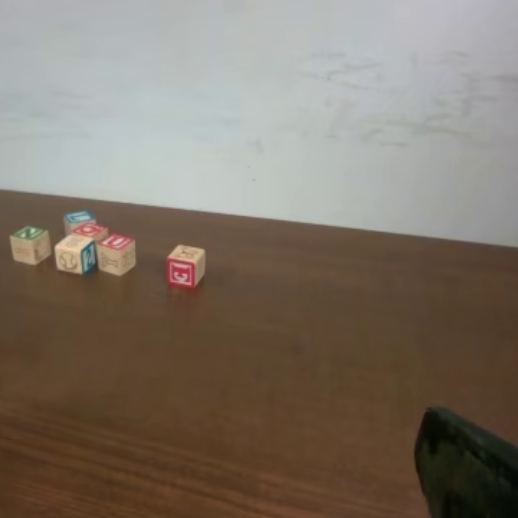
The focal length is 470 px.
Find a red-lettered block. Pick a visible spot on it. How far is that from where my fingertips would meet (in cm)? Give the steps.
Where the fingertips would meet: pixel (190, 428), depth ≈ 9.5 cm
Red-lettered block: pixel (187, 256), depth ≈ 47.2 cm
Ahead = object depth − fingertip depth = 47.2 − 9.5 = 37.7 cm
Right of the fingertips ≈ -0.4 cm
Down from the fingertips ≈ -3.5 cm
Distance = √(ahead² + right² + down²) = √(37.7² + (-0.4)² + (-3.5)²) = 37.9 cm
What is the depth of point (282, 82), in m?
0.55
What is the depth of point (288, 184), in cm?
60.5
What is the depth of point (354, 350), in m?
0.39
